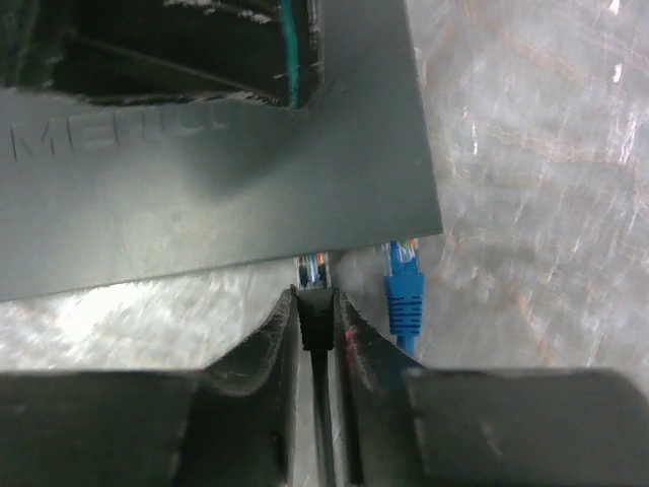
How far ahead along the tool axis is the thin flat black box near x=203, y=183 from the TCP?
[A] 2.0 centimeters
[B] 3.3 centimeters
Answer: [A]
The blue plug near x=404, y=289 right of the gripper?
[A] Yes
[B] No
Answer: [A]
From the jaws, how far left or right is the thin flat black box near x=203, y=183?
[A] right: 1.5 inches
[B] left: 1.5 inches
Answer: [B]
